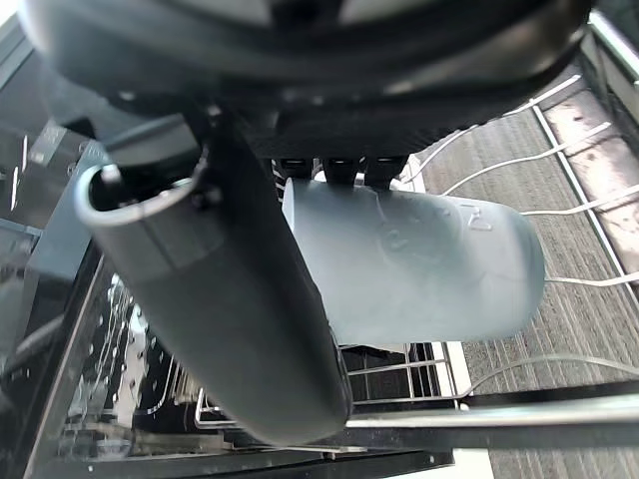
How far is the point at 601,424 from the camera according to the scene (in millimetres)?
103

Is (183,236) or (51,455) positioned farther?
(51,455)

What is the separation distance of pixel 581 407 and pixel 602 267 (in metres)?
0.540

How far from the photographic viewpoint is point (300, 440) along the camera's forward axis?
0.258ft

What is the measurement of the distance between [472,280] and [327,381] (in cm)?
7.5

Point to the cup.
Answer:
(418,265)

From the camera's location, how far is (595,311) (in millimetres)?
486

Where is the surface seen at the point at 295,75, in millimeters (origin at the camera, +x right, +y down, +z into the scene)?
(-4, -25, 45)

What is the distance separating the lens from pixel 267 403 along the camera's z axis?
6.8 centimetres

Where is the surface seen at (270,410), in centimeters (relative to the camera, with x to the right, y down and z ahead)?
(-1.2, 3.8, 7.0)

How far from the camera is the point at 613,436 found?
0.101m

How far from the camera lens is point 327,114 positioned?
0.055 m

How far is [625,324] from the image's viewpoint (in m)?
0.452

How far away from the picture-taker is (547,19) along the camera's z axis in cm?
4.3

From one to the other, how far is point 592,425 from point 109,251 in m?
0.157

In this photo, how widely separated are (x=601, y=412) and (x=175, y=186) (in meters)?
0.153

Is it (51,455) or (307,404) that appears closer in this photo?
(307,404)

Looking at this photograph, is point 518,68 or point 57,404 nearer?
point 518,68
